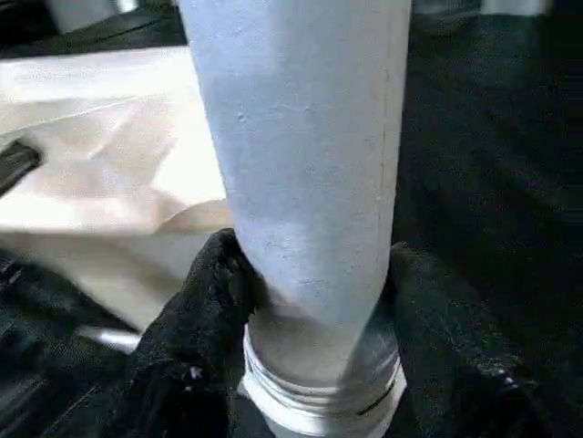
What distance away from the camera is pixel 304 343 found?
9.0 centimetres

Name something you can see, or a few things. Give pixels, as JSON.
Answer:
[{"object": "white table leg", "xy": [301, 164]}]

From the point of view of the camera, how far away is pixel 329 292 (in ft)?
0.265

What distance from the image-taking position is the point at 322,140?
63 mm

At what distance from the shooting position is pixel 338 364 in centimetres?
9.3

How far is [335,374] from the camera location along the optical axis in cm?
9.5

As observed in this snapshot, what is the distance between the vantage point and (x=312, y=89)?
5.8 centimetres

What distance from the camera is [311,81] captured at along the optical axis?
5.8cm

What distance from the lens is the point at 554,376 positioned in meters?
0.170
